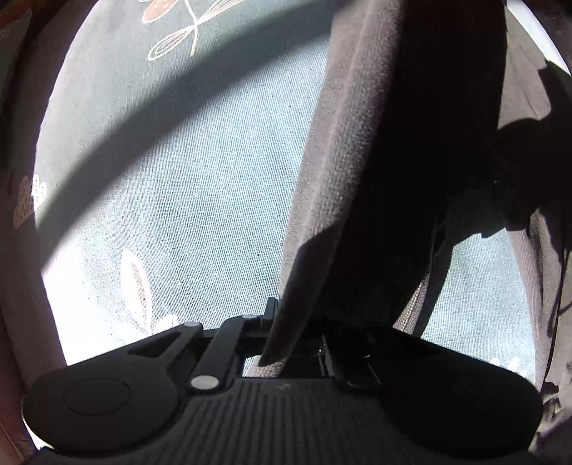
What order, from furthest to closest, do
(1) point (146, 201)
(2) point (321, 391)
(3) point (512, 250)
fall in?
(1) point (146, 201)
(3) point (512, 250)
(2) point (321, 391)

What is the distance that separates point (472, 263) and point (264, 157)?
148mm

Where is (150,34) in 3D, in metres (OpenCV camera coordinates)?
(-0.134, -0.207, 0.178)

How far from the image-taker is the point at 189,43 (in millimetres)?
170

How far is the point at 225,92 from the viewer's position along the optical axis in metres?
0.164

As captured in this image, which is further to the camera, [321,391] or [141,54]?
[141,54]

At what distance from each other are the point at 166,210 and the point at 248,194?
63 millimetres

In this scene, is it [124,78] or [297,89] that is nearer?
[297,89]

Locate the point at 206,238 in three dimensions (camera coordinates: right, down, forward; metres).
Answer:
(-0.051, -0.002, 0.170)

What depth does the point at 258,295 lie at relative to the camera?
16.5cm

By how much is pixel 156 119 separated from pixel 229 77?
0.066m

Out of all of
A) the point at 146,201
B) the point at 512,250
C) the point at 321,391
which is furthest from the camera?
the point at 146,201

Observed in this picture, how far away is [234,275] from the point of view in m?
0.167

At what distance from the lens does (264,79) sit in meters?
0.158

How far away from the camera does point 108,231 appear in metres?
0.186

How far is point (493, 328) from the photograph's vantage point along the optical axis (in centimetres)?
12.9

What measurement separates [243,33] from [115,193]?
16.6 centimetres

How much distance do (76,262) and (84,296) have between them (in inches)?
1.33

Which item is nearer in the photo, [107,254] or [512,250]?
[512,250]

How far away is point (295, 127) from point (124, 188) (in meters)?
0.140

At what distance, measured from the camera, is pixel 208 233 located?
16.9cm

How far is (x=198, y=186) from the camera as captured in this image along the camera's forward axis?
0.170m

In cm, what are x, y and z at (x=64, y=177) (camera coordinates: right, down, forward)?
(-22.7, -6.6, 19.9)
